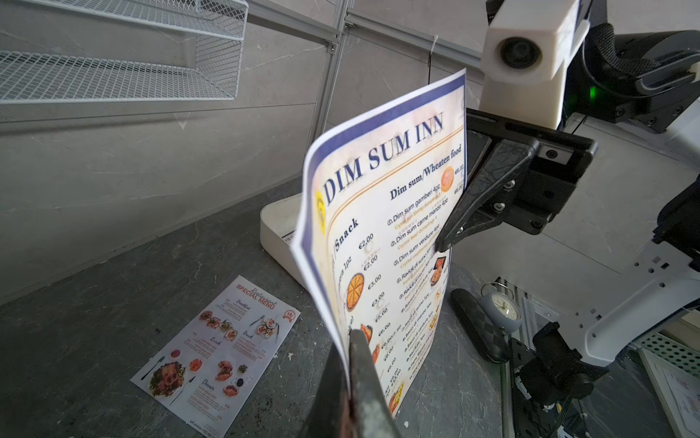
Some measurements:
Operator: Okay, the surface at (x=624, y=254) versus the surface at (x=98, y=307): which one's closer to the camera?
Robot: surface at (x=98, y=307)
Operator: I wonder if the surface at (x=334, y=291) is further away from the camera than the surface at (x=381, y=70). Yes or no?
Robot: No.
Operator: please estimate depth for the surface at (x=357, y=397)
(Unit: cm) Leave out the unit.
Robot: 6.8
